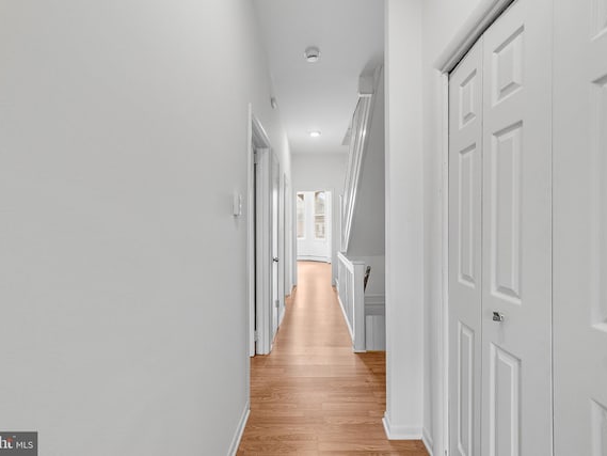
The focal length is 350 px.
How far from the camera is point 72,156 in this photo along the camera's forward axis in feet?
2.03

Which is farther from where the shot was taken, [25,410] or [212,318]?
[212,318]

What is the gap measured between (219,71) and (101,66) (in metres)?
0.98

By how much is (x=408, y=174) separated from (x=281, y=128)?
3.08 meters

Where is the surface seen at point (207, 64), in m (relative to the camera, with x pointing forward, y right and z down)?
(1.42, -0.39, -0.67)

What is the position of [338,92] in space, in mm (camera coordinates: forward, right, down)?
(3990, 406, -1561)

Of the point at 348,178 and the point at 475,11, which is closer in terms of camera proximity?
the point at 475,11

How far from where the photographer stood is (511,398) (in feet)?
3.79

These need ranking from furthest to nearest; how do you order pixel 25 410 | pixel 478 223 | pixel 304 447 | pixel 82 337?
pixel 304 447
pixel 478 223
pixel 82 337
pixel 25 410

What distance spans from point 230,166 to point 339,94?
266cm

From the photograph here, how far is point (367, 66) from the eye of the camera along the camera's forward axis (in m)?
3.33

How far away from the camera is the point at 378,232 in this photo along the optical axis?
162 inches

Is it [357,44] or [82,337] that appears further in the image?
[357,44]

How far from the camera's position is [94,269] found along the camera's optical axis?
0.68m

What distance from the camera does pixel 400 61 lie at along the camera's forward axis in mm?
2013

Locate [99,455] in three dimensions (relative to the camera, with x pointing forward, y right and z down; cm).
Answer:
(70, -41, 46)

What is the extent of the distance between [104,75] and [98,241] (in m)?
0.34

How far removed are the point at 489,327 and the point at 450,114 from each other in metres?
1.00

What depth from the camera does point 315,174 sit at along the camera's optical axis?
7.37m

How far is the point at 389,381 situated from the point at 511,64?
1716 mm

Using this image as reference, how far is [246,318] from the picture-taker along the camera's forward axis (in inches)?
90.5

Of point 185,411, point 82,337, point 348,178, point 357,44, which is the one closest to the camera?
point 82,337

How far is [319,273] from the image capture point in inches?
342
